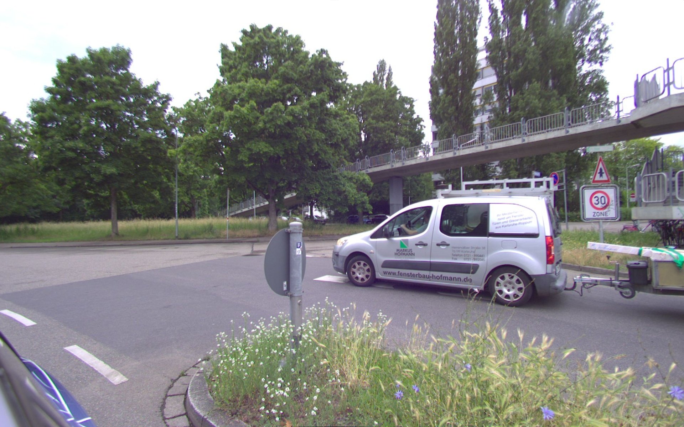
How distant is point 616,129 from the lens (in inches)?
696

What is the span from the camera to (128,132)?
2340 centimetres

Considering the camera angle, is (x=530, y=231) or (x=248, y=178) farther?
(x=248, y=178)

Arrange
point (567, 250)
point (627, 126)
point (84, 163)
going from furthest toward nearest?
point (84, 163) → point (627, 126) → point (567, 250)

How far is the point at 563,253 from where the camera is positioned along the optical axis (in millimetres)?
5078

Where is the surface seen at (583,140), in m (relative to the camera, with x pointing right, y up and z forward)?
(13.24, 3.76, 19.06)

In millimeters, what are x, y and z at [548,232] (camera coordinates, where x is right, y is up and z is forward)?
(3132, -289, 5250)

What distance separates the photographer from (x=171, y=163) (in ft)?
75.6

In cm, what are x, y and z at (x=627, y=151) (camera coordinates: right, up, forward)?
(5799, 1175, 7083)

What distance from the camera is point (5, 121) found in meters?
24.8

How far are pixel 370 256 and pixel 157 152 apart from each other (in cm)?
1947

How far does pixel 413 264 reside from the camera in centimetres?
637

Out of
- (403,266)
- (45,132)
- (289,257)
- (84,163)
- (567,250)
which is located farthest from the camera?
(84,163)

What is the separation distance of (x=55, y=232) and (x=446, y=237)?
109 feet

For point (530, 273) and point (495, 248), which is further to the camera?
point (495, 248)

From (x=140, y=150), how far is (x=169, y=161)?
2.10m

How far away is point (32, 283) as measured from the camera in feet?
27.0

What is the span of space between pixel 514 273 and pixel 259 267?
644cm

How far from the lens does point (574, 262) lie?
509 centimetres

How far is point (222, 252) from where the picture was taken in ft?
47.7

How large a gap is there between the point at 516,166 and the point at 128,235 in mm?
39291

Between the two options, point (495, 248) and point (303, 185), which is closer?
point (495, 248)

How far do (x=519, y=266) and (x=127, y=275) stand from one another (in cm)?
881
